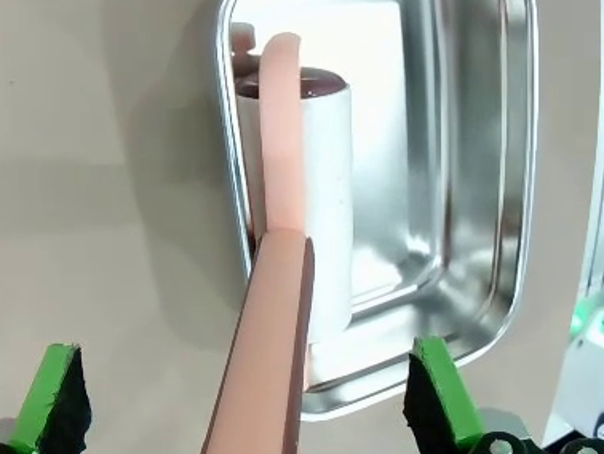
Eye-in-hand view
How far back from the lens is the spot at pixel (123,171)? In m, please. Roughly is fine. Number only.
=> 0.22
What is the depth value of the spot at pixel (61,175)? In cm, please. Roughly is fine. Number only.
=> 21
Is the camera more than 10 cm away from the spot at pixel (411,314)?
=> yes
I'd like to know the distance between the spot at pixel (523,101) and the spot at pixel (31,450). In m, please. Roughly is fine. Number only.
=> 0.21
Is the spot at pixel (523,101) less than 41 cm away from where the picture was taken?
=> yes
